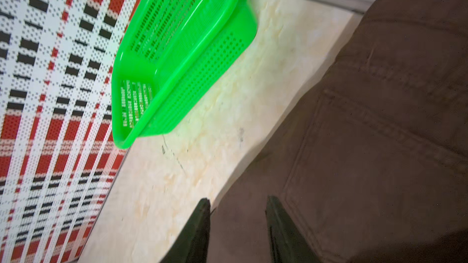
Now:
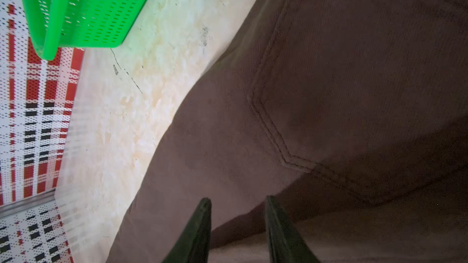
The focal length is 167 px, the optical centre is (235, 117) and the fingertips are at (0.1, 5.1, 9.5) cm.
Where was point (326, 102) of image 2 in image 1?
[344, 204]
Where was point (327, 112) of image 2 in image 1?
[347, 213]
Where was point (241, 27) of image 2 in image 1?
[271, 134]
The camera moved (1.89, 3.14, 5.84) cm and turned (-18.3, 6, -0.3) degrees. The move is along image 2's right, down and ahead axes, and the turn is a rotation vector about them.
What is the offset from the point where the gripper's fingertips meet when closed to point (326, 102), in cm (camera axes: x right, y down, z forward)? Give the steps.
Match in image 1: (344, 204)
Lens distortion: small, but non-square pixels can throw off triangulation
Depth by eye ≈ 11.6 cm
Right of the camera = (x - centre x) * depth / focal length = (326 - 235) * 11.6 / 167 = 6.3 cm
Down from the camera = (y - centre y) * depth / focal length = (102 - 117) * 11.6 / 167 = -1.0 cm
From the fingertips = (right, down, depth) - fingertips = (6.3, -1.0, 11.6) - (0.1, 5.1, 9.5) = (6.2, -6.1, 2.1) cm
Is that point where the fingertips would close? no
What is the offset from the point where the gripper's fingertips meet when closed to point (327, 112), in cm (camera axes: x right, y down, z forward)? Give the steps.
Match in image 1: (347, 213)
Lens distortion: small, but non-square pixels can throw off triangulation
Depth by eye ≈ 11.7 cm
Right of the camera = (x - centre x) * depth / focal length = (327 - 235) * 11.7 / 167 = 6.4 cm
Down from the camera = (y - centre y) * depth / focal length = (112 - 117) * 11.7 / 167 = -0.4 cm
From the fingertips = (right, down, depth) - fingertips = (6.4, -0.4, 11.7) - (0.1, 5.1, 9.5) = (6.3, -5.5, 2.2) cm
Is that point where the fingertips would close? no
